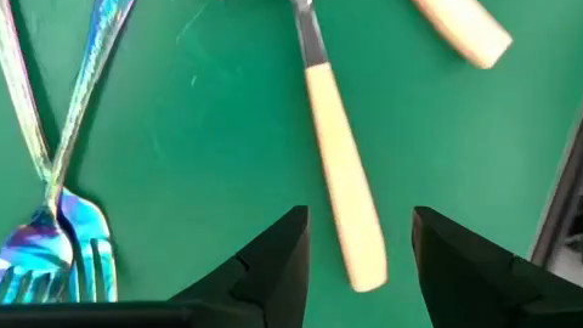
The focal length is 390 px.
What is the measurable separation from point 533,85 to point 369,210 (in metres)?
0.113

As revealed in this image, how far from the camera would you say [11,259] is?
0.500ft

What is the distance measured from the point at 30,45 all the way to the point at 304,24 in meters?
0.098

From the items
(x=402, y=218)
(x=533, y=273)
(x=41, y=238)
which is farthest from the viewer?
(x=402, y=218)

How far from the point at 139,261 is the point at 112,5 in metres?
0.101

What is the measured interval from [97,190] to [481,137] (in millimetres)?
178

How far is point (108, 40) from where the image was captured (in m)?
0.148

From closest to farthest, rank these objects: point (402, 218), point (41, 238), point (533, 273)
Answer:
point (533, 273)
point (41, 238)
point (402, 218)

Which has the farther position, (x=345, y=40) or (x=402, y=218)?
(x=402, y=218)

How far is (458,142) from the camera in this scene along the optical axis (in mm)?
191

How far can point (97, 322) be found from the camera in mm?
37

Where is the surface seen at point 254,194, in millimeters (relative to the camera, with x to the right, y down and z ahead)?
(-16, 13, 175)

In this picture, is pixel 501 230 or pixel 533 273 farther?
pixel 501 230

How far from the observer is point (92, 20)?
0.478 feet

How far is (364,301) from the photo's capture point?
0.660 feet

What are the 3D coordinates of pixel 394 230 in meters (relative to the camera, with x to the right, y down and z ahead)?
(0.052, 0.033, 0.195)

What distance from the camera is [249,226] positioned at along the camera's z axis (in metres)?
0.177

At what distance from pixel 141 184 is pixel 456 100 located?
0.484 ft

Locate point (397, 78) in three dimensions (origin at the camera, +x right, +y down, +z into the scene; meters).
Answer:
(0.049, -0.039, 0.177)

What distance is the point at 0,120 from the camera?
148 millimetres

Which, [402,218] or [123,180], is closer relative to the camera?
[123,180]

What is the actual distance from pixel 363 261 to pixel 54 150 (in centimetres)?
13.2

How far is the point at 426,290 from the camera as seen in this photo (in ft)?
0.305
